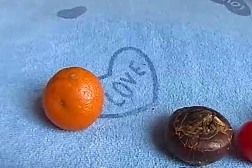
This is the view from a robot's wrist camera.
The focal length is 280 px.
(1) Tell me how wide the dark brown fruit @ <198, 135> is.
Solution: 4 centimeters
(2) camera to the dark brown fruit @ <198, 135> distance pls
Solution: 16 centimeters
